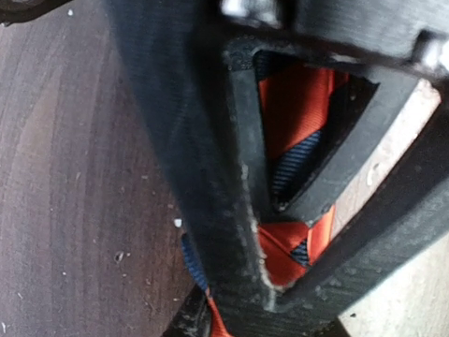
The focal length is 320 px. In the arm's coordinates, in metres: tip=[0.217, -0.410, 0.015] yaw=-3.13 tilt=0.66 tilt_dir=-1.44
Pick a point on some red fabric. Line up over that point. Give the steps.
Red fabric: pixel (296, 114)
Where the gripper would land: (258, 282)
Offset right in the image ≈ 0.013 m
Offset up in the image ≈ 0.053 m
Image right, in the arm's axes = (cos(yaw), sin(yaw)) = (cos(-3.13), sin(-3.13)) = (-1.000, -0.012)
Image up, in the arm's axes = (-sin(yaw), cos(yaw)) = (0.012, -1.000)
Move = offset right * image right + offset up * image up = 0.013 * (-1.000, -0.012) + 0.053 * (0.012, -1.000) = (-0.012, -0.053) m
Goal = tip + move = (0.217, -0.410) + (-0.012, -0.053) = (0.205, -0.463) m
Length of the move = sqrt((-0.012)^2 + (-0.053)^2) = 0.054 m
Lined up already (within 0.02 m)? 0.054 >= 0.02, so no
